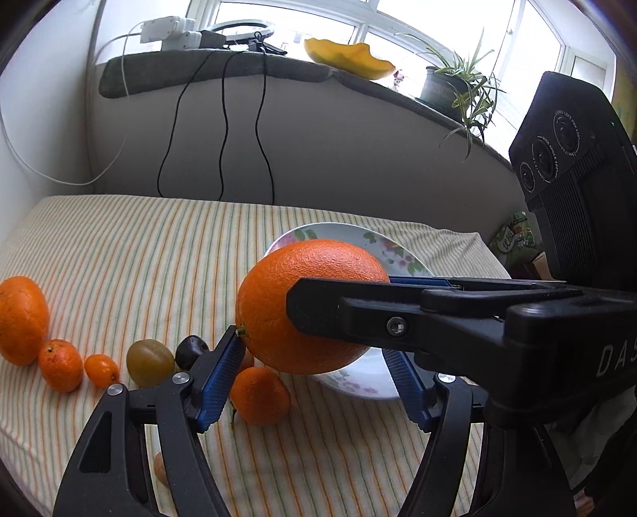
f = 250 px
Q1. How far away from the viewer does point (225, 198) sit, in centimeters? Roughly is fine.
A1. ~45cm

Q2. How far away from the viewer does point (232, 443) sit, in centimeters? Roughly is fine.
A2. ~12cm

Q3. How far away from the viewer does point (130, 236) sit, in centimeters? Roughly is fine.
A3. ~20cm

